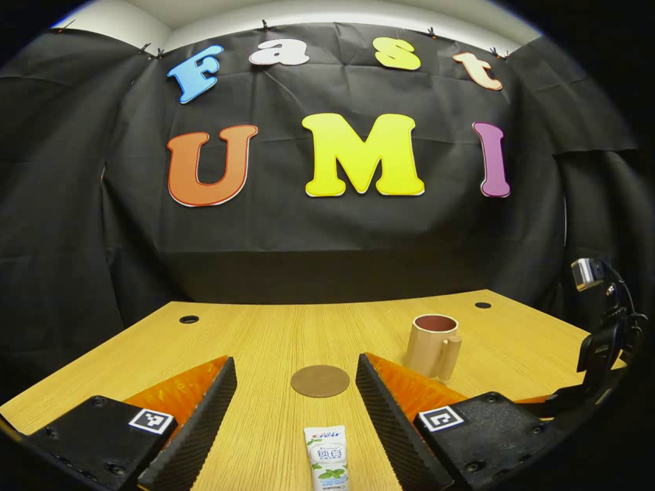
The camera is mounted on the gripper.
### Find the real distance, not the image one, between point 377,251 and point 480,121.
About 669 millimetres.

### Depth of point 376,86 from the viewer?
About 679 millimetres.

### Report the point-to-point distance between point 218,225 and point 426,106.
About 817 millimetres.

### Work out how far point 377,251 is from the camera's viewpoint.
About 695 millimetres.

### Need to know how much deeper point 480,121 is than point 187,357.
About 314 millimetres.

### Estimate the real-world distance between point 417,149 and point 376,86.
About 293 millimetres.

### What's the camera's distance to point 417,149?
About 694 millimetres.

